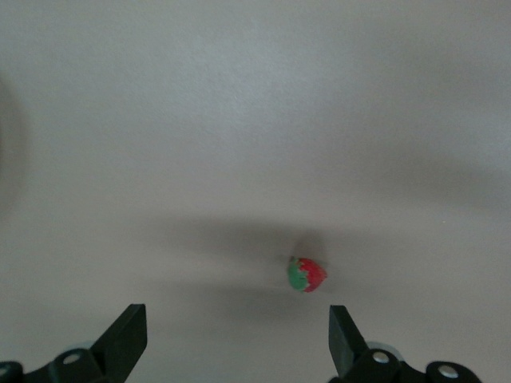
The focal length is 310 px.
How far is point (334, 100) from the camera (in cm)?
27.7
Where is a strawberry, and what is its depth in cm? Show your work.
Position in the image: (307, 275)
Endpoints: (287, 272), (325, 278)
Apparent size = sqrt((325 - 287)^2 + (278 - 272)^2) = 38 px
Physical size: about 3.5 cm
Depth = focal length * physical size / apparent size = 310 * 3.5 / 38 = 28.6 cm
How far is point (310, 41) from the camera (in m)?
0.270
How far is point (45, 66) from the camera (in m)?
0.271
